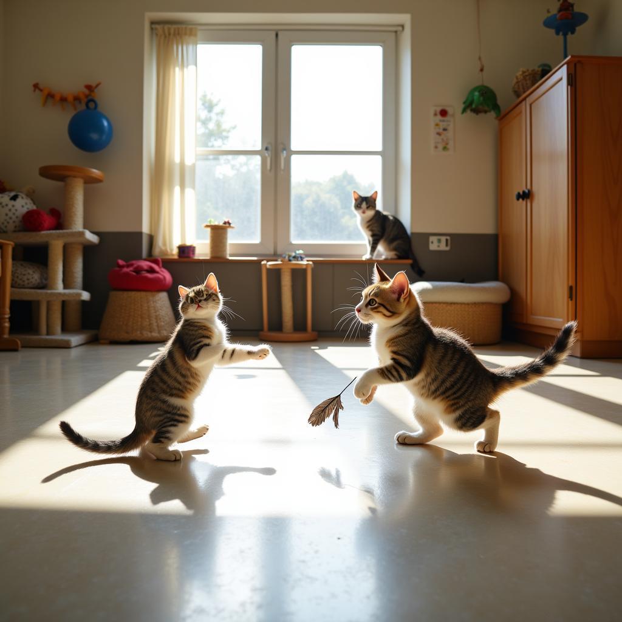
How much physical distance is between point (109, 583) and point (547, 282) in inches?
138

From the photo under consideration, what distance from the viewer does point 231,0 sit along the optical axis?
15.5ft

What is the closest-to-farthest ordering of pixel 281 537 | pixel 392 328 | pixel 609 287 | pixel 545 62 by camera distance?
pixel 281 537 < pixel 392 328 < pixel 609 287 < pixel 545 62

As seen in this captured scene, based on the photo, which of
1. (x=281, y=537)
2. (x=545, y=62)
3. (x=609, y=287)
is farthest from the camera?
(x=545, y=62)

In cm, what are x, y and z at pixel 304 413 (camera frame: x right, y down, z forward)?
(-2, 35, 190)

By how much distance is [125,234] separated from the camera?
4.71 m

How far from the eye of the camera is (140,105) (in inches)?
185

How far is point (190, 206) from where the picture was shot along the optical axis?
4887mm

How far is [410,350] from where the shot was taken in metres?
1.42

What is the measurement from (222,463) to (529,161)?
350 cm

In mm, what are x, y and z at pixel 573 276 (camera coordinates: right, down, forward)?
(1573, -210, 3357)

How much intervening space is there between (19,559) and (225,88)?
485 centimetres

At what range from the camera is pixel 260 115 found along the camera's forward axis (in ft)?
16.6

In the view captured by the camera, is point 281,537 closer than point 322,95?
Yes

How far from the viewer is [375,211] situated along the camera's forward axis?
4.59 metres

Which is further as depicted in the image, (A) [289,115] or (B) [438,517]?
(A) [289,115]

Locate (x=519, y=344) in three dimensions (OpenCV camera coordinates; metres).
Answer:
(1.60, 0.26, 4.30)

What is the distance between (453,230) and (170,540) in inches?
167

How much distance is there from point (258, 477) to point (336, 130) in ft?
14.4

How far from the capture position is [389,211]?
5.13 m

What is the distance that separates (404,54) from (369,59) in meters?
0.36

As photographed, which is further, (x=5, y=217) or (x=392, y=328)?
(x=5, y=217)

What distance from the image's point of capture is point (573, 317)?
3.36m
